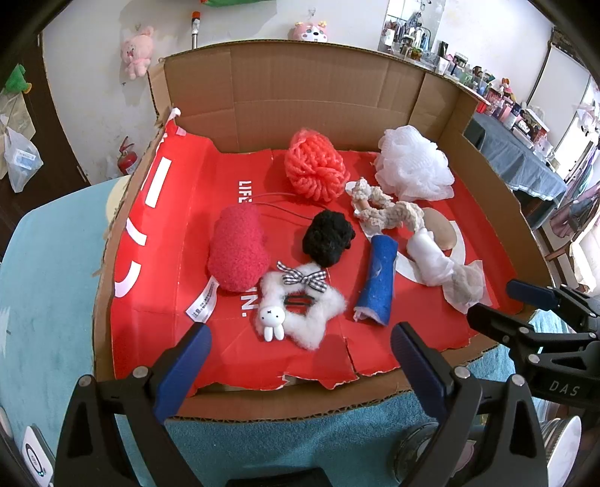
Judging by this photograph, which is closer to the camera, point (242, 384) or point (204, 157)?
point (242, 384)

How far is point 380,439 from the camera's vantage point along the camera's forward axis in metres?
0.12

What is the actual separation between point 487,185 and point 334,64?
0.22m

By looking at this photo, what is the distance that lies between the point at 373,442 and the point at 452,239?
0.21 metres

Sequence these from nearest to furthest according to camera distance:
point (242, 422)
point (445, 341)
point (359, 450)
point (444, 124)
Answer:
1. point (242, 422)
2. point (359, 450)
3. point (445, 341)
4. point (444, 124)

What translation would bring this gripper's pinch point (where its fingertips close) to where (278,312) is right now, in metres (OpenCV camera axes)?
(-0.014, -0.002, 0.010)

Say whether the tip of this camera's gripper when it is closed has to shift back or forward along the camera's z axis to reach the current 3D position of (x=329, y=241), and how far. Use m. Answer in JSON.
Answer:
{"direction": "forward", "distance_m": 0.027}

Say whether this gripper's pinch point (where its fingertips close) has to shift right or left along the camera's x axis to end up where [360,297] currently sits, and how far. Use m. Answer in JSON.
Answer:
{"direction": "right", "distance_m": 0.042}

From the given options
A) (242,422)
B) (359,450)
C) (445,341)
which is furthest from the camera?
(445,341)

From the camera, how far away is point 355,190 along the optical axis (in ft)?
0.66

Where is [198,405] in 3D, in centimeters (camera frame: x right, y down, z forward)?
(-5.8, 8.2, 10.2)

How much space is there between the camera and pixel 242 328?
0.15 m

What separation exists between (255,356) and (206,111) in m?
0.24

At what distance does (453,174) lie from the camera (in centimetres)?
24.7

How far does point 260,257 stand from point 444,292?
6.38 inches

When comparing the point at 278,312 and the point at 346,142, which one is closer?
the point at 278,312

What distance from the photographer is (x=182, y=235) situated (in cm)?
16.3

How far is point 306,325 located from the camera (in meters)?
0.14

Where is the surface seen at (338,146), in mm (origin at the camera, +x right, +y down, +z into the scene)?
(48, -144, 265)

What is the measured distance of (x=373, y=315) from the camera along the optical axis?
0.15 metres

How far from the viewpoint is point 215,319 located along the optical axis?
15.2 cm

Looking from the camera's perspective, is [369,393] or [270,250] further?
[270,250]

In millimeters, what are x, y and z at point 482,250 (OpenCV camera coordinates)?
(214, -11, 208)

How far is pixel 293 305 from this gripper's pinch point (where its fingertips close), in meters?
0.02

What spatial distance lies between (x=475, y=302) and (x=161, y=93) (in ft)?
1.18

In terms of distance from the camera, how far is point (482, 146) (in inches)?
18.53

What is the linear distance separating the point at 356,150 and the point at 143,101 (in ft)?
3.78
